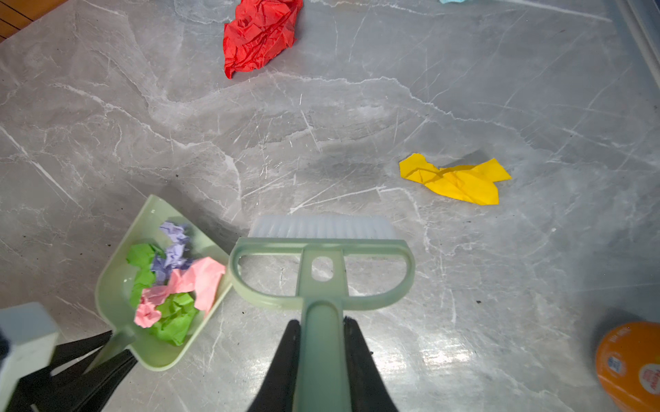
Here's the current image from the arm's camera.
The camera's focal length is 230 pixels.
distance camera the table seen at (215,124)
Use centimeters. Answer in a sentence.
It's 27.8cm away.
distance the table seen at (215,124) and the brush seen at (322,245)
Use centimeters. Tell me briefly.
Roughly 23.3cm.
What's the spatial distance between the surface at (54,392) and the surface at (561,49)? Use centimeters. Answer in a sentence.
They're about 49.1cm apart.
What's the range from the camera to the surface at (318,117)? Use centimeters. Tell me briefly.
Roughly 24.8cm from the viewpoint.
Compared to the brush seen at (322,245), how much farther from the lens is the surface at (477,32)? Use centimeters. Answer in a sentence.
Depth difference is 10.4cm.
